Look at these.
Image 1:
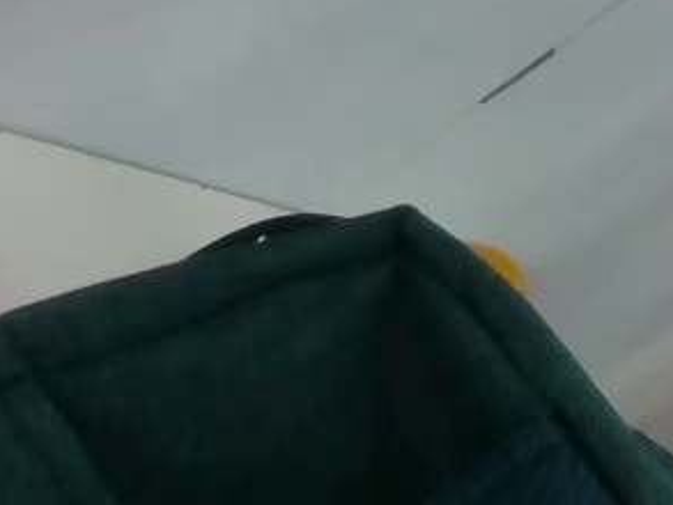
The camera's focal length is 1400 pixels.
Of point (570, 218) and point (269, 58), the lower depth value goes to point (269, 58).
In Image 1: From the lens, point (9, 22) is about 17.6 inches away.
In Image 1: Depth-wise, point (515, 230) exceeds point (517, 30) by 9.3 inches.
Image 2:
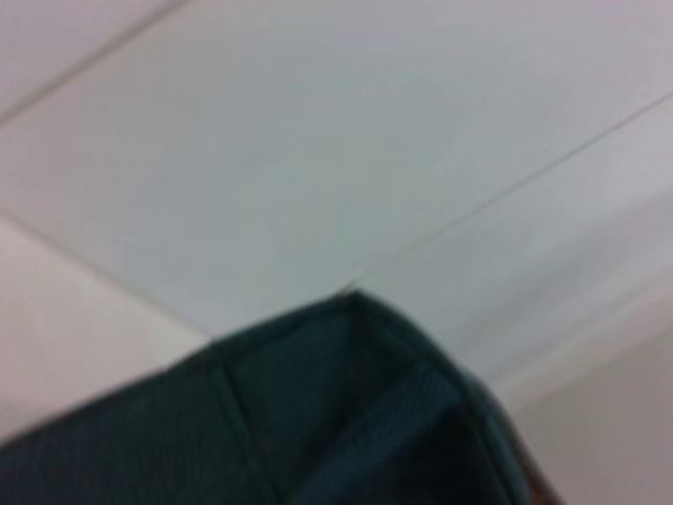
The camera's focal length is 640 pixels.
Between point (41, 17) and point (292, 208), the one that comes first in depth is point (41, 17).
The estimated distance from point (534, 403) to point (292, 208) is 46.2 inches.
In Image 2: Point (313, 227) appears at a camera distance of 20.8 inches.
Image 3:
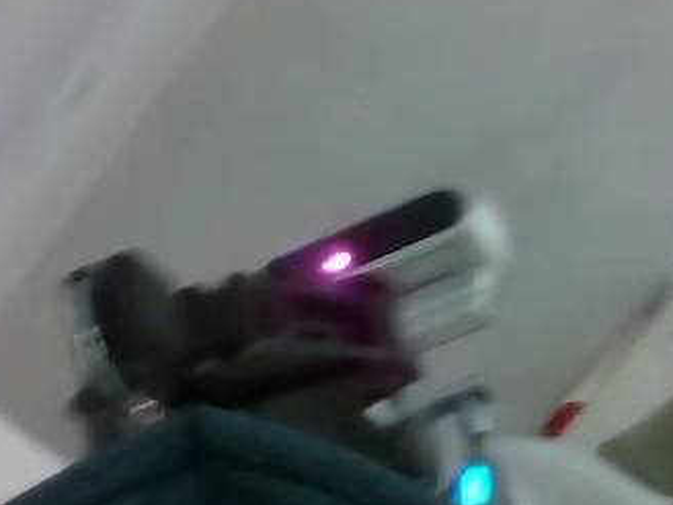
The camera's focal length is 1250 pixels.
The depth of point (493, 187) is 61.3 inches.
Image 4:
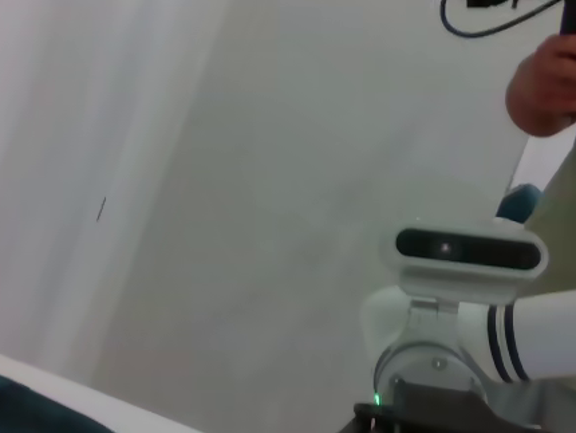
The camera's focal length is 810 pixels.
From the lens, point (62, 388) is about 32.6 inches away.
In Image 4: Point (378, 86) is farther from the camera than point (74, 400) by 32.3 inches.
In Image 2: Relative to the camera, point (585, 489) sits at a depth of 57.7 inches.
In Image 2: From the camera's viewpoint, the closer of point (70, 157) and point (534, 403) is point (70, 157).
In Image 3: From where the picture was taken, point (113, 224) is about 59.5 inches away.
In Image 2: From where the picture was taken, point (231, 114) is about 15.6 inches away.
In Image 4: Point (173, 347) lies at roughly 63.4 inches from the camera.
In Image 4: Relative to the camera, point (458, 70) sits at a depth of 64.9 inches.
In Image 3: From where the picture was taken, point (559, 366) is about 63.1 inches away.
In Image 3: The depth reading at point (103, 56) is 45.9 inches.
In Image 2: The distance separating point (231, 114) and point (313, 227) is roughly 6.0 inches.
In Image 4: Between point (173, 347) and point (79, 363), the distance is 7.8 inches.
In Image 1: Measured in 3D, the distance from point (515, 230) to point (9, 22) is 17.7 inches.
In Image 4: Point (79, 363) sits 58.5 inches from the camera.
